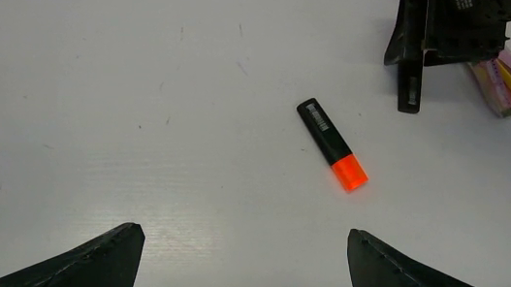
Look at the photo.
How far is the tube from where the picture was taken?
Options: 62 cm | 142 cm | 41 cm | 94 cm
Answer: 41 cm
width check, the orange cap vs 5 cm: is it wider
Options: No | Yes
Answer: No
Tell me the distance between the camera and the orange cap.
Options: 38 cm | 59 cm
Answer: 38 cm
